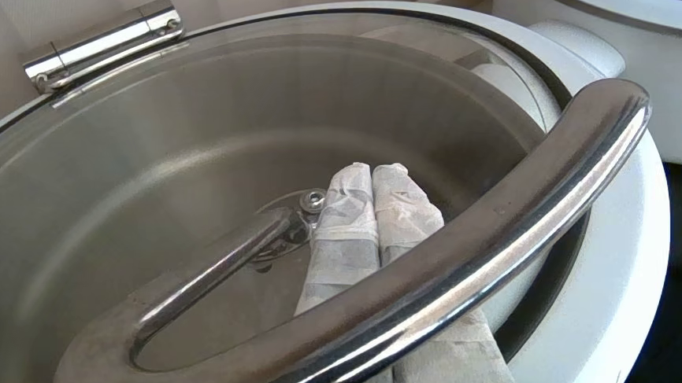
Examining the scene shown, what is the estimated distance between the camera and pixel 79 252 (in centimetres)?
31.3

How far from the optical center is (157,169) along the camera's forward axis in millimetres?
351

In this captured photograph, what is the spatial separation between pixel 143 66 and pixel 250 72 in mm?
72

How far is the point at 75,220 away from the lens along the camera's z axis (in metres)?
0.32

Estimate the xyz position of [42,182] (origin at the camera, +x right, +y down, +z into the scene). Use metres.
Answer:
(-0.180, -0.006, 0.303)

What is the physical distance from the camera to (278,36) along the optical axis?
338 millimetres

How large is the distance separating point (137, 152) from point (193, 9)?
6.10 inches

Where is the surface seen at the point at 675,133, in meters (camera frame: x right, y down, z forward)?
(0.235, -0.041, 0.362)

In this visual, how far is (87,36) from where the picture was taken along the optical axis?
0.34 metres

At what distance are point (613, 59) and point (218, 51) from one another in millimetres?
260

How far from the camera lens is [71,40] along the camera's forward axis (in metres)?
0.34

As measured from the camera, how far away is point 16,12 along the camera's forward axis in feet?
1.16

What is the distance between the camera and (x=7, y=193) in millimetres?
287

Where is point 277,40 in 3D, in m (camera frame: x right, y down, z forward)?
(-0.041, -0.098, 0.337)

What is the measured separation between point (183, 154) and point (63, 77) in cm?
9.0

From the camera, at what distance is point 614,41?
33.8 cm

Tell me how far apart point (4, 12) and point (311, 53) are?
0.22m

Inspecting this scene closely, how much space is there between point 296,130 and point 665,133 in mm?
261
